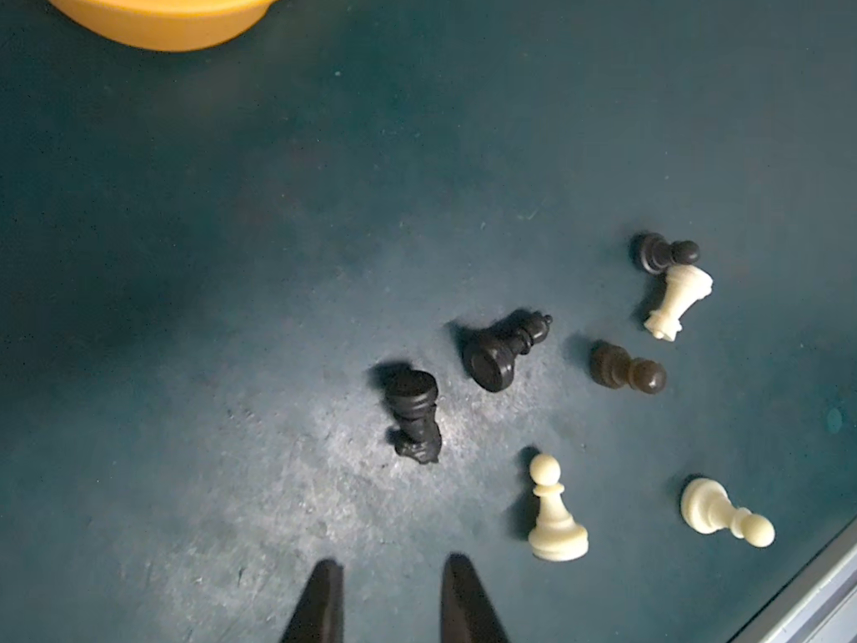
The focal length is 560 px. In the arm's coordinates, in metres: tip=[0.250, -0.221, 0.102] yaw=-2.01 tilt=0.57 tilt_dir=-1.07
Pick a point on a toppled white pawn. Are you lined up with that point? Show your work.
Toppled white pawn: at (711, 514)
Spot straight below the gripper: (291, 449)
Offset right in the image ≈ 0.170 m
Offset up in the image ≈ -0.042 m
Image right, in the arm's axes = (cos(yaw), sin(yaw)) = (cos(-2.01), sin(-2.01)) = (-0.425, -0.905)
Image up, in the arm's axes = (-sin(yaw), cos(yaw)) = (0.905, -0.425)
Move = offset right × image right + offset up × image up = 0.170 × (-0.425, -0.905) + (-0.042) × (0.905, -0.425) = (-0.110, -0.136) m
Target = tip + move = (0.250, -0.221) + (-0.110, -0.136) = (0.140, -0.357) m
Distance to move = √((-0.110)² + (-0.136)²) = 0.175 m
Lined up (within 0.02 m)? 0.175 ≥ 0.02, so no
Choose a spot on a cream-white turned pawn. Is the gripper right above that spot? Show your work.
Cream-white turned pawn: at (556, 535)
Spot straight below the gripper: (291, 449)
Offset right in the image ≈ 0.092 m
Offset up in the image ≈ -0.035 m
Image right, in the arm's axes = (cos(yaw), sin(yaw)) = (cos(-2.01), sin(-2.01)) = (-0.425, -0.905)
Image up, in the arm's axes = (-sin(yaw), cos(yaw)) = (0.905, -0.425)
Move = offset right × image right + offset up × image up = 0.092 × (-0.425, -0.905) + (-0.035) × (0.905, -0.425) = (-0.071, -0.068) m
Target = tip + move = (0.250, -0.221) + (-0.071, -0.068) = (0.179, -0.289) m
Distance to move = √((-0.071)² + (-0.068)²) = 0.098 m
Lined up (within 0.02 m)? 0.098 ≥ 0.02, so no
